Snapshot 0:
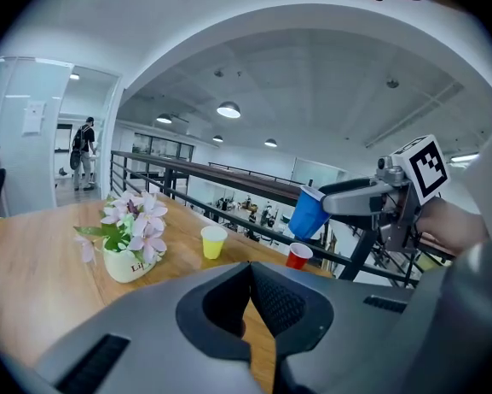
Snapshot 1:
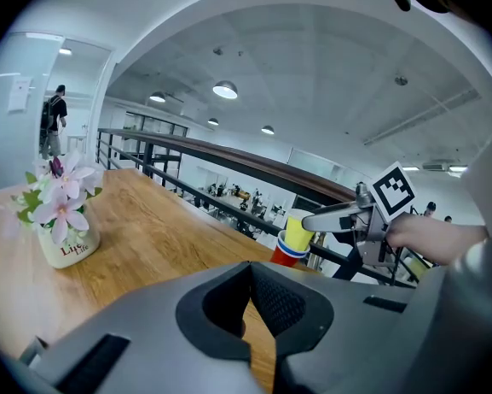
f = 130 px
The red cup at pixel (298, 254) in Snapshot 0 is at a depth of 36 cm.
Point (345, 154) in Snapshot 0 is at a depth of 419 cm.
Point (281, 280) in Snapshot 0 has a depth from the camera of 7 cm.
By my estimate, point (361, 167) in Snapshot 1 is 405 cm from the camera.
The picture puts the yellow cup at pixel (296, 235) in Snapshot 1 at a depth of 22 cm.
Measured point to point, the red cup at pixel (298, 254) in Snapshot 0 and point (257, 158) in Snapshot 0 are 603 cm apart.
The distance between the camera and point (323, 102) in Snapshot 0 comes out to 284 cm.
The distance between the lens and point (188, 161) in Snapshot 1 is 646 cm.
